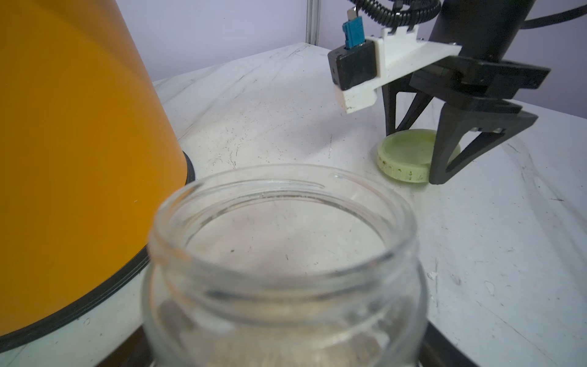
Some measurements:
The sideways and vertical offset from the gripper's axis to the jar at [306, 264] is 0.015 m right and 0.046 m down.
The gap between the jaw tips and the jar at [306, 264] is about 0.077 m.
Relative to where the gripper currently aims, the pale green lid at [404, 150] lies 0.135 m right and 0.009 m up.
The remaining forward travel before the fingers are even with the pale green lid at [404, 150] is 0.167 m.
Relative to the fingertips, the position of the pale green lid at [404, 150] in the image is higher.
